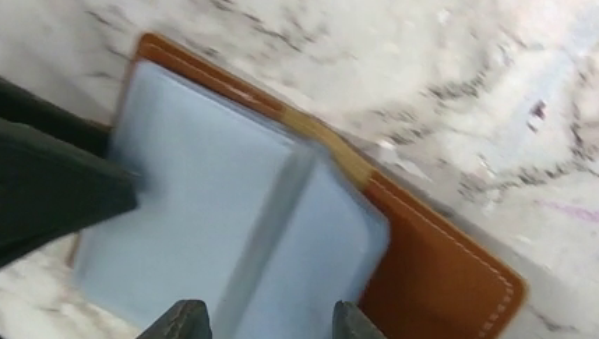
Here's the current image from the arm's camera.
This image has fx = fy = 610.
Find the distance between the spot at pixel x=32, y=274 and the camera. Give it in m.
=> That's 0.270 meters.
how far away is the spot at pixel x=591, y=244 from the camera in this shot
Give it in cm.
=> 17.6 centimeters, roughly.
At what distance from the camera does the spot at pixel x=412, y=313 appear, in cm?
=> Somewhere near 19.7 centimeters.
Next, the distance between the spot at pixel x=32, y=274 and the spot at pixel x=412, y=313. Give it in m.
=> Estimated: 0.175 meters.
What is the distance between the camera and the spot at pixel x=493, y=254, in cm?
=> Roughly 18.8 centimeters from the viewpoint.
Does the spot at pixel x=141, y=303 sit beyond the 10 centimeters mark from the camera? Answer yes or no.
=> yes
